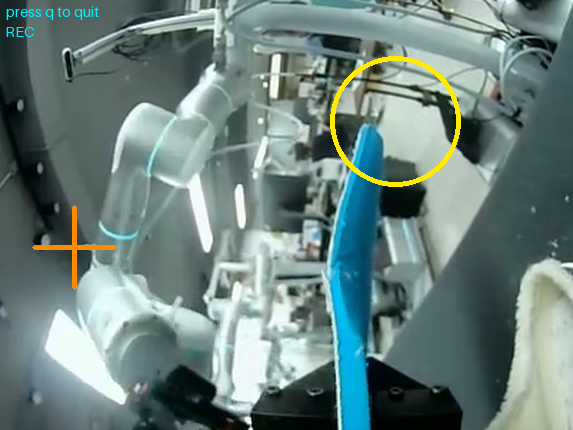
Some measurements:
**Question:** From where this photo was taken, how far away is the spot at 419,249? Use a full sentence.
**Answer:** The spot at 419,249 has a depth from the camera of 1.95 meters.

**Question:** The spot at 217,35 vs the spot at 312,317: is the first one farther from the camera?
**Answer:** no

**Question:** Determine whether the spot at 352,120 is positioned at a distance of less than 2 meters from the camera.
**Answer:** no

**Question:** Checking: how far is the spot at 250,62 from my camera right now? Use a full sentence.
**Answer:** The depth at the spot at 250,62 is 0.84 meters.

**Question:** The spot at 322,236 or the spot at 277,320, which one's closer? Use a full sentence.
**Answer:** Of the spot at 277,320 and the spot at 322,236, the camera is closer to the spot at 322,236.

